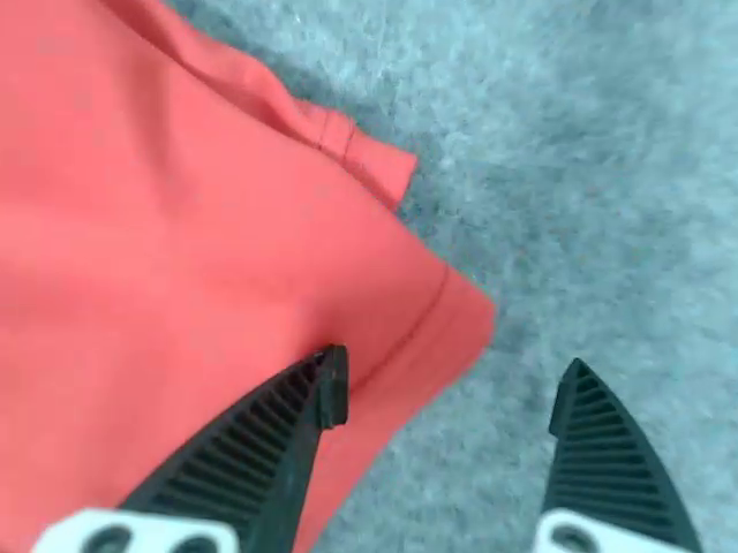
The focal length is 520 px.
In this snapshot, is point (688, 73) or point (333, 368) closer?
point (333, 368)

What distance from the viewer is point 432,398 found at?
15.9 centimetres

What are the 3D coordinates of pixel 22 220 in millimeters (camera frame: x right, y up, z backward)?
(-87, 14, -126)

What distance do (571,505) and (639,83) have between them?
127mm

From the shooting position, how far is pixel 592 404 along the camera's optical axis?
0.346 feet

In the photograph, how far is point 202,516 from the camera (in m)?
0.078

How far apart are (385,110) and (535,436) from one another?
0.111 m

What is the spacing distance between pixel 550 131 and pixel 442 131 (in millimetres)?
32

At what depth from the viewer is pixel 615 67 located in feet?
0.499

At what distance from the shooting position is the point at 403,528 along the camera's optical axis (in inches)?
6.48

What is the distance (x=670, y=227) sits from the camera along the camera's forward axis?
0.533 ft

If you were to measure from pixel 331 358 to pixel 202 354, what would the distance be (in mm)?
38

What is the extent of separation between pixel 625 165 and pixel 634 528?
4.47 inches

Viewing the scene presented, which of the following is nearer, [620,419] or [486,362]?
[620,419]

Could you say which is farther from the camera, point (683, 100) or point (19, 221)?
point (683, 100)

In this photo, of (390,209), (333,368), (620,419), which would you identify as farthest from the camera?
(390,209)

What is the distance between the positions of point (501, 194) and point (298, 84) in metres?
0.065

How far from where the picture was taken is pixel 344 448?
0.156 meters

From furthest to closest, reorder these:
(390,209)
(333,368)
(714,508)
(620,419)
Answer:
(714,508) → (390,209) → (333,368) → (620,419)

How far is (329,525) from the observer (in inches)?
6.32

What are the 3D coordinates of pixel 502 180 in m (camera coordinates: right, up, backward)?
(0.036, 0.028, -0.152)

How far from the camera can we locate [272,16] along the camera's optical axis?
13.8 cm

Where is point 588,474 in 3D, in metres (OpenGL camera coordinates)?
(0.035, -0.033, -0.087)
